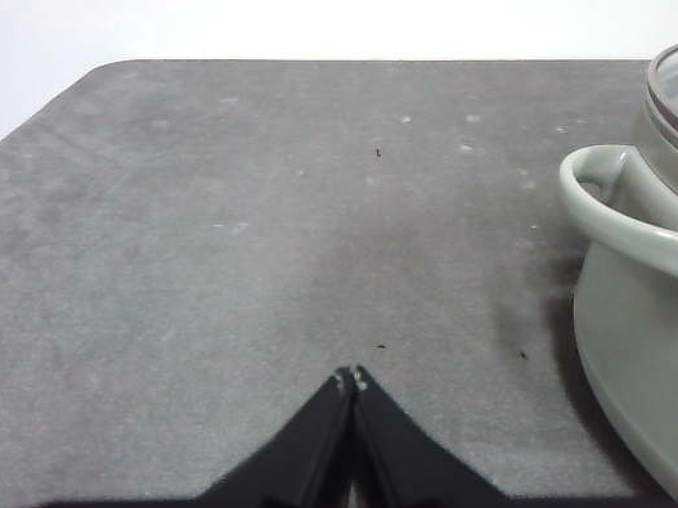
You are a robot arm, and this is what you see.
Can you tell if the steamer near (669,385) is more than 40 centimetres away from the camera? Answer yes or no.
No.
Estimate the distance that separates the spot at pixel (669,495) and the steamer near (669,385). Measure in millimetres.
56 millimetres.
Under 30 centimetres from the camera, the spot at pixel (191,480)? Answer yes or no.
Yes.
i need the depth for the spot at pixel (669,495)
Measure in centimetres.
22.5 centimetres.
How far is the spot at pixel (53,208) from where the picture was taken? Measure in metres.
0.437 metres.
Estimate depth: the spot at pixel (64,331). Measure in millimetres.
322 millimetres.
